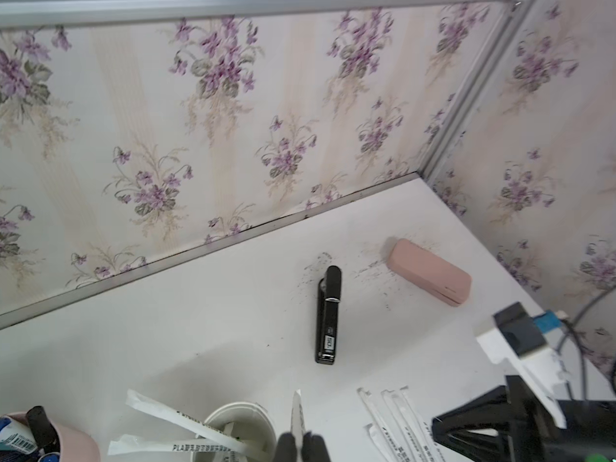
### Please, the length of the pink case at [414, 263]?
16.6 cm

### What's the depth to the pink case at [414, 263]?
65.0 cm

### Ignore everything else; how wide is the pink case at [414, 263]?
7.4 cm

